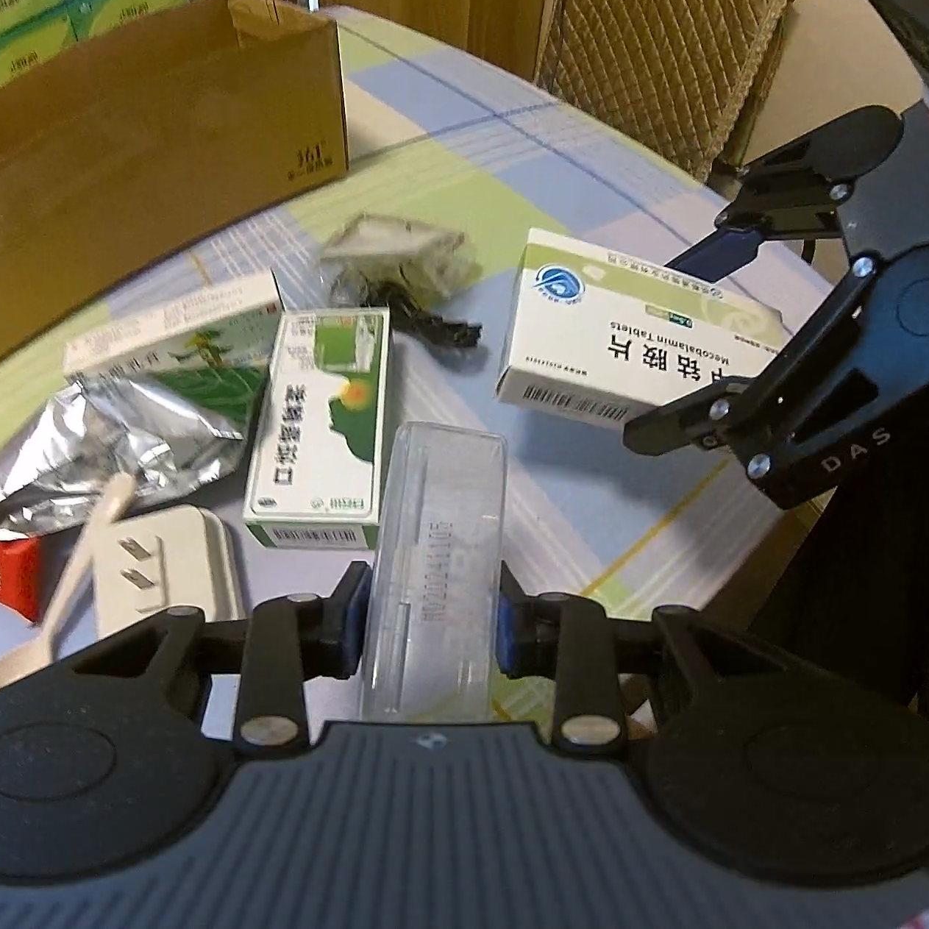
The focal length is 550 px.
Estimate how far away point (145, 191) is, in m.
0.270
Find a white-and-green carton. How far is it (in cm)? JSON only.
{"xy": [316, 472], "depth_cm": 20.9}
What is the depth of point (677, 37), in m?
0.608
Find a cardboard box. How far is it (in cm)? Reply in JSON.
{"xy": [185, 120], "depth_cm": 25.1}
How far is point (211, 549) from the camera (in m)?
0.196
